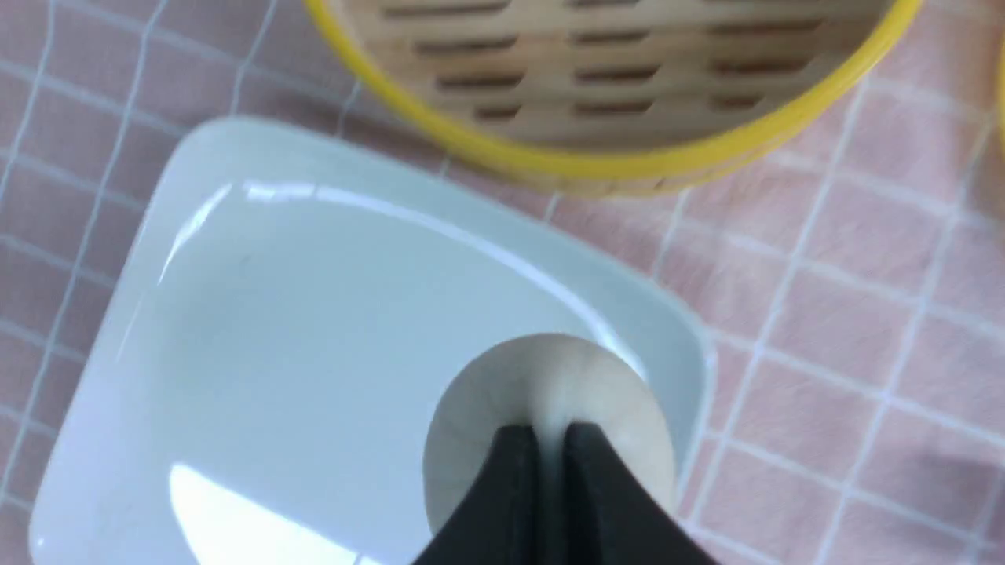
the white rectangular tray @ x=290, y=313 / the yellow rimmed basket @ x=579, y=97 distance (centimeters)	15.5
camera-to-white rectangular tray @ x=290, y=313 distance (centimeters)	31.4
